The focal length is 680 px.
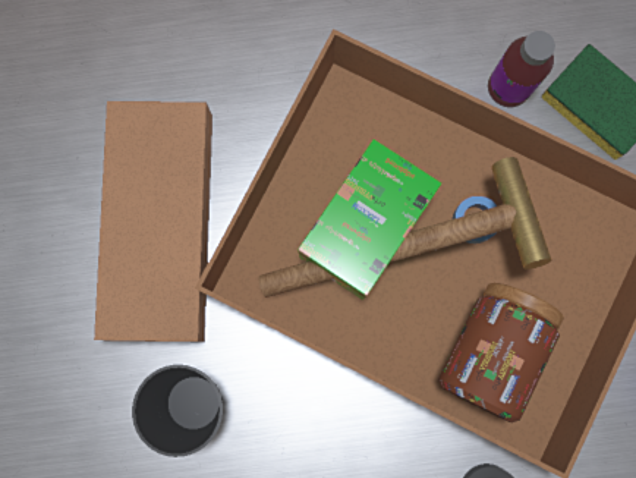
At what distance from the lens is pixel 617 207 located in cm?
74.6

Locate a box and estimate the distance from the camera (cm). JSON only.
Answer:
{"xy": [154, 222], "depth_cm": 70.1}

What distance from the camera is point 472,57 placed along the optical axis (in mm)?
777

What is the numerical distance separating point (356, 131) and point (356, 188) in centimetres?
10.4

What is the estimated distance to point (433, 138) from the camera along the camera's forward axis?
75.9 cm

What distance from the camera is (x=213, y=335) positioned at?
0.73 metres

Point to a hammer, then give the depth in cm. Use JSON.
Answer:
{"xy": [450, 233], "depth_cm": 67.2}

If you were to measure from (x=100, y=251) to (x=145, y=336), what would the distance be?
101mm

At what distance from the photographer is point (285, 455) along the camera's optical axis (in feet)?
2.32

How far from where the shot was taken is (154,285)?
69.1 centimetres

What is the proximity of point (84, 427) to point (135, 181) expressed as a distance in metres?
0.27

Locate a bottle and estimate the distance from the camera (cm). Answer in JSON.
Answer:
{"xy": [522, 69], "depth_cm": 68.7}

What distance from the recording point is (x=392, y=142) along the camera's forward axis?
0.76 meters

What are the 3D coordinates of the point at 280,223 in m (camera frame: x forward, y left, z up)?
(0.744, 0.041, 0.017)

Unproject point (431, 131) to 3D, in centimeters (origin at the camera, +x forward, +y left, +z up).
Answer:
(76.0, -12.7, 12.0)

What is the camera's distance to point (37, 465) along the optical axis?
27.79 inches

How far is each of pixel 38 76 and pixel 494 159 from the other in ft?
1.72
